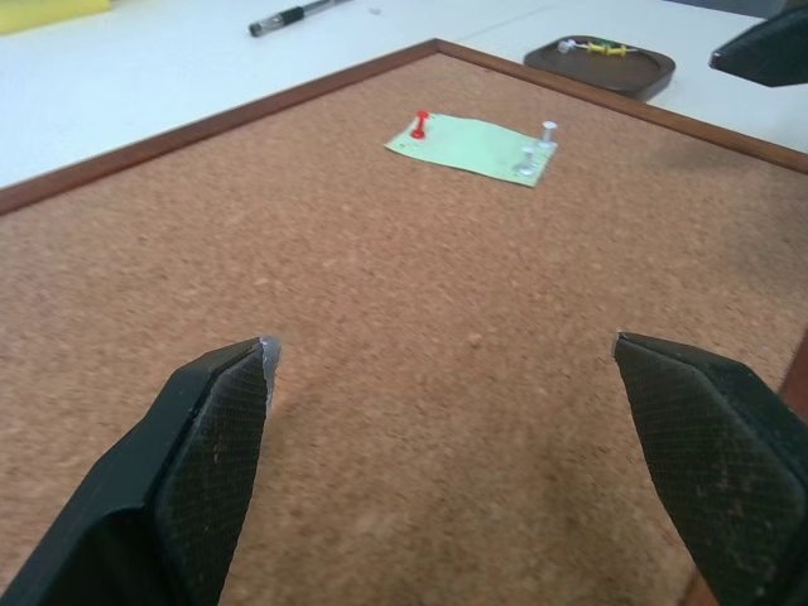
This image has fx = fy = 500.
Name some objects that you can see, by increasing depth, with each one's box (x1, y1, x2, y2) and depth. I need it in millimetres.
cork board: [0, 54, 808, 606]; 135 mm
white push pin: [515, 145, 537, 175]; 234 mm
white push pin: [539, 121, 558, 148]; 243 mm
green paper note: [386, 114, 557, 187]; 247 mm
brown tray: [524, 35, 675, 101]; 334 mm

